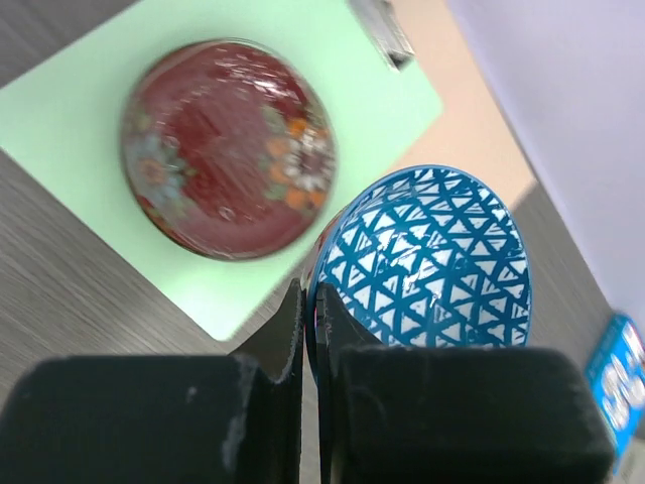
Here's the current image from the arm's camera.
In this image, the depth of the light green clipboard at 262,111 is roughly 303 millimetres.
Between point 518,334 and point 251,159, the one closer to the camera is point 518,334.
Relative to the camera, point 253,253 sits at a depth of 296 millimetres.
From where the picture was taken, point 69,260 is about 256 millimetres away.
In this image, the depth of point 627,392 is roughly 597 millimetres.
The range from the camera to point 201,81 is 276 millimetres.
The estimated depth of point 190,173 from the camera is 279 millimetres.
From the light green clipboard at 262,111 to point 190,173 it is 74 millimetres.
